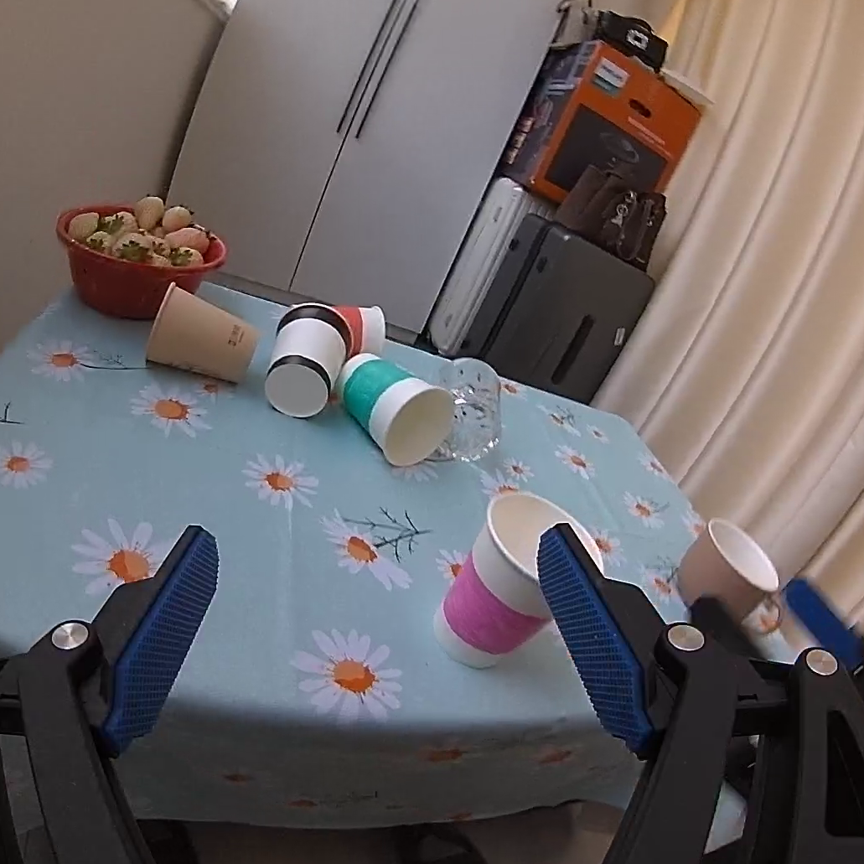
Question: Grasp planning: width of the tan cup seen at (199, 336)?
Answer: 5.7cm.

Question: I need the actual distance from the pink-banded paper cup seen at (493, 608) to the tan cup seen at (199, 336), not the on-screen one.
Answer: 30.2cm.

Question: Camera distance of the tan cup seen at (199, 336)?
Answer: 40.3cm.

